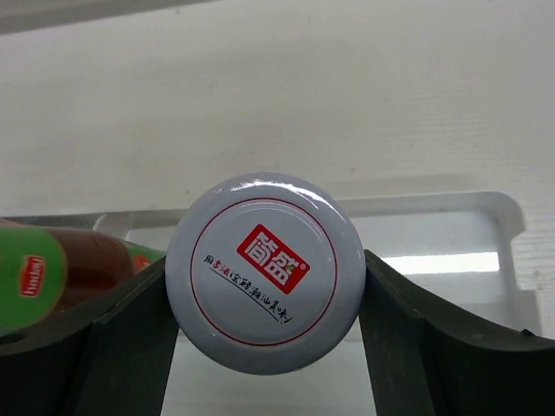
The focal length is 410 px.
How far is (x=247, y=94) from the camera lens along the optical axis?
314 millimetres

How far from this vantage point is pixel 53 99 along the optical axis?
0.35 m

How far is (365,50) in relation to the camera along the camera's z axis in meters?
0.30

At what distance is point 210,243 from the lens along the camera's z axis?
0.366 feet

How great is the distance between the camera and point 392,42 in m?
0.30

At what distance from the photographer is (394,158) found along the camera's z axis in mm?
279

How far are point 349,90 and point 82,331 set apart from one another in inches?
10.37

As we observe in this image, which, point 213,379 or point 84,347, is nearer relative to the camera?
point 84,347

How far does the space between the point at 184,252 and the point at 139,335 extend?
2.4 cm

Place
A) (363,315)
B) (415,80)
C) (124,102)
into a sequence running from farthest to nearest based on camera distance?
(124,102) > (415,80) > (363,315)

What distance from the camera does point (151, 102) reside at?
32.9 cm

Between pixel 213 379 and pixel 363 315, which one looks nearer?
pixel 363 315

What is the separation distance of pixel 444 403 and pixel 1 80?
1.436ft

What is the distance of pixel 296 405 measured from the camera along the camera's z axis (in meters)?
0.25

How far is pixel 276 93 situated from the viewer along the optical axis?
310 millimetres

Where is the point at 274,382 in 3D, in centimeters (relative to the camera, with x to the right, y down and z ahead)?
(-0.2, 11.1, 25.5)

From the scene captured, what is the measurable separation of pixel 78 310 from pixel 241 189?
5.1cm

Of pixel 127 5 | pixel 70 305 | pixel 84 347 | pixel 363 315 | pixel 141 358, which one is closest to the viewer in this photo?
pixel 84 347

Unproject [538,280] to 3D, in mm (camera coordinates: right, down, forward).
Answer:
(160, 44, 243)

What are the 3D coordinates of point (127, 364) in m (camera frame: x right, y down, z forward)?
(-0.035, 0.036, 0.094)

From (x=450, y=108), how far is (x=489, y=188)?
0.06 metres

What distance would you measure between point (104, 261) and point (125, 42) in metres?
0.25

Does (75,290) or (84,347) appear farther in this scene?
(75,290)
